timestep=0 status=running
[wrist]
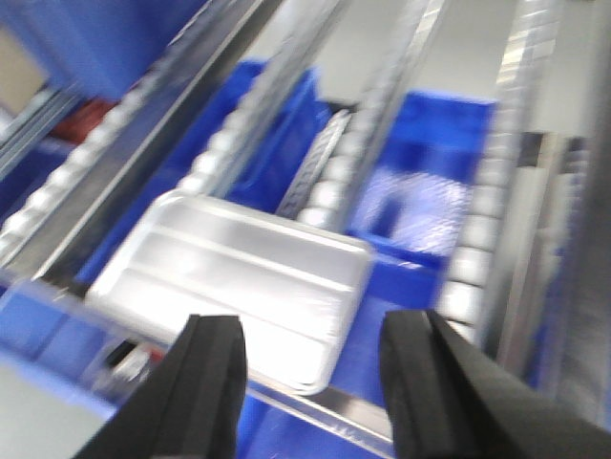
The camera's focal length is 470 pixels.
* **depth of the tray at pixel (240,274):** 15.5 in.
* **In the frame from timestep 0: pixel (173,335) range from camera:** 14.3 in.
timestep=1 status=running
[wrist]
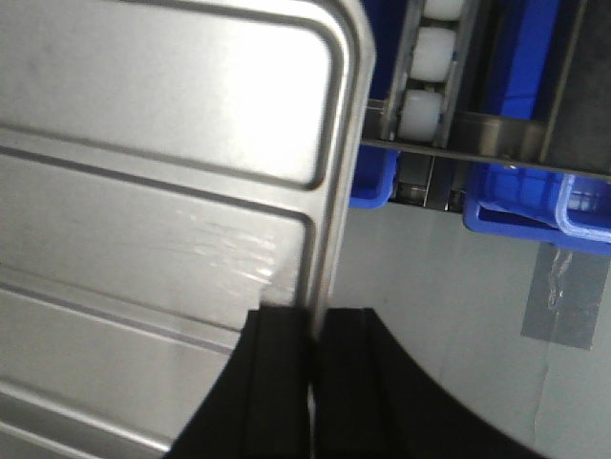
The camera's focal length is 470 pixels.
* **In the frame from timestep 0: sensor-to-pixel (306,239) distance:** 16.1 in.
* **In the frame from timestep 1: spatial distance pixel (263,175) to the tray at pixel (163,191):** 1.1 in.
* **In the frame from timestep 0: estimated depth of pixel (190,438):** 3.0 in.
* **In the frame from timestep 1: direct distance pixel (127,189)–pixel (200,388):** 2.4 in.
